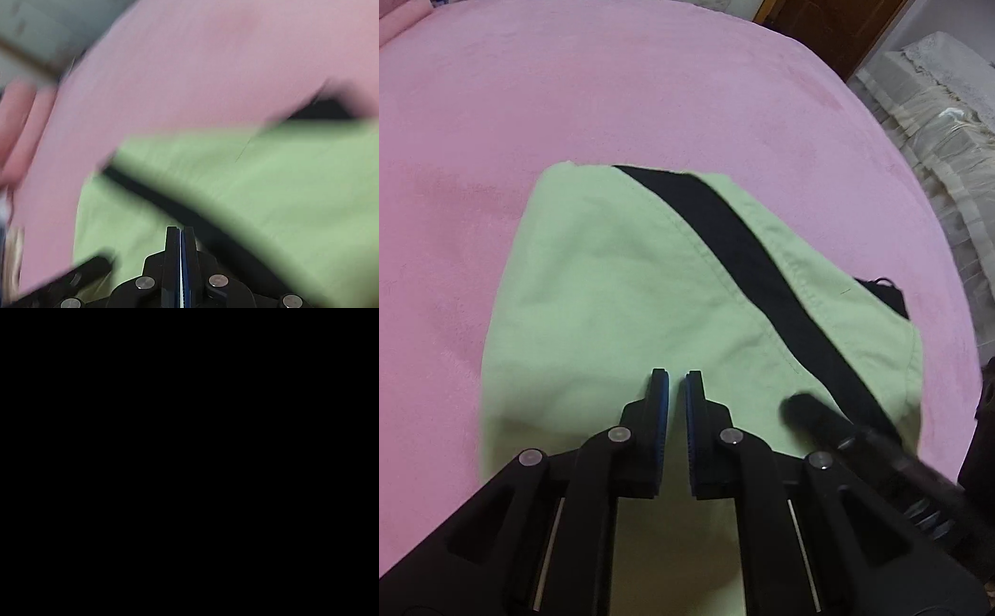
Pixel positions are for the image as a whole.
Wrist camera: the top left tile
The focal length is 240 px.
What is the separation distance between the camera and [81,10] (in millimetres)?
1695

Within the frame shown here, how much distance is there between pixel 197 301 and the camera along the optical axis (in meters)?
0.067

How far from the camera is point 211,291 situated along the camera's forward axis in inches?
2.76

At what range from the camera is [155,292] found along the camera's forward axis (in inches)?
2.75
